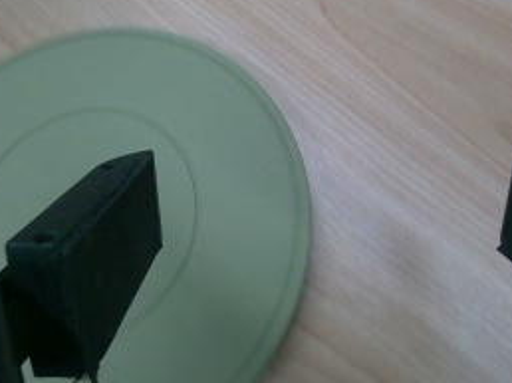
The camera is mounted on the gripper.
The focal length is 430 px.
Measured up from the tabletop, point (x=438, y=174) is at 0.0 in.
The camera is 6.4 in above the tabletop.
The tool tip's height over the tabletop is 2.1 in.
